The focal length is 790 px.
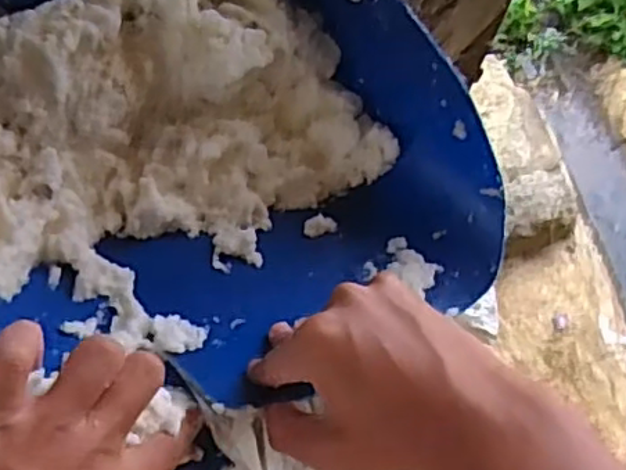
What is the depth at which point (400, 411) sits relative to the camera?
35.4cm

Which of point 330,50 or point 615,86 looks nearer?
point 330,50

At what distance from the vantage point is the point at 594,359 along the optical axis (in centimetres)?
119.0

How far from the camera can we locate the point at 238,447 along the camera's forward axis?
0.474 m

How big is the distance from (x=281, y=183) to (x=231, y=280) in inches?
2.97

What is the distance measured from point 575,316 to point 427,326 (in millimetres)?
894

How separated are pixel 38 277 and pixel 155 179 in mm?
95

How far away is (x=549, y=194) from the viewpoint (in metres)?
1.179

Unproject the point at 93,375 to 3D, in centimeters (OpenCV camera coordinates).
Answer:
(-9.9, 6.3, 35.8)

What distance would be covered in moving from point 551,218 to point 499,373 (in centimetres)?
86.1

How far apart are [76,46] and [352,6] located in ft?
0.585

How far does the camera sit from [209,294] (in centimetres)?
49.5

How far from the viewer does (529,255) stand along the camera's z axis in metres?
1.192

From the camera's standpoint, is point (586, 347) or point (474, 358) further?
point (586, 347)

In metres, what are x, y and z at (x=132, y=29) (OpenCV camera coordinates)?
(-0.116, -0.132, 0.500)

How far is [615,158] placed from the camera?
4.773ft

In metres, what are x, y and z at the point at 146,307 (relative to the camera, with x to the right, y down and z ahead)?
(-0.102, 0.044, 0.484)

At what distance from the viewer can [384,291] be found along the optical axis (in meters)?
0.391

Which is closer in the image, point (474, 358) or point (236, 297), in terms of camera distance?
point (474, 358)

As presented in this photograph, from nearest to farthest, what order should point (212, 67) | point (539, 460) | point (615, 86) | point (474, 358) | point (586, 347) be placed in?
point (539, 460), point (474, 358), point (212, 67), point (586, 347), point (615, 86)

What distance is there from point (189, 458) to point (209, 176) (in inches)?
7.19

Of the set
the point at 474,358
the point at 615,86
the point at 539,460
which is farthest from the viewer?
the point at 615,86

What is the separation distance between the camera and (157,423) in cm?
41.2
